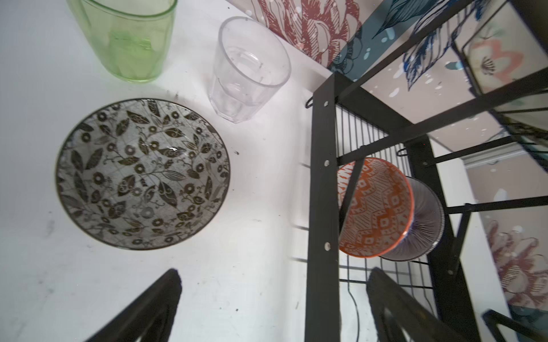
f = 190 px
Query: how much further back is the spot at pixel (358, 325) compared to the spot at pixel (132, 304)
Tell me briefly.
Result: Roughly 0.192 m farther from the camera.
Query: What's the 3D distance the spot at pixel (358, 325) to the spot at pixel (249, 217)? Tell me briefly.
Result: Straight line: 0.207 m.
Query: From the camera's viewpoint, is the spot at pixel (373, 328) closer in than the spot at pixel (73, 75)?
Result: no
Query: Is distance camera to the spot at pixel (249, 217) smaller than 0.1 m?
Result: no
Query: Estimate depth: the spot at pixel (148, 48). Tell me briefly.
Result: Depth: 0.179 m.
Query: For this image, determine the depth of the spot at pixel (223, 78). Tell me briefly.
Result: About 0.200 m from the camera.
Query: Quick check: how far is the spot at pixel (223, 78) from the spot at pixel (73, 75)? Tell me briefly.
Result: Looks like 0.150 m.
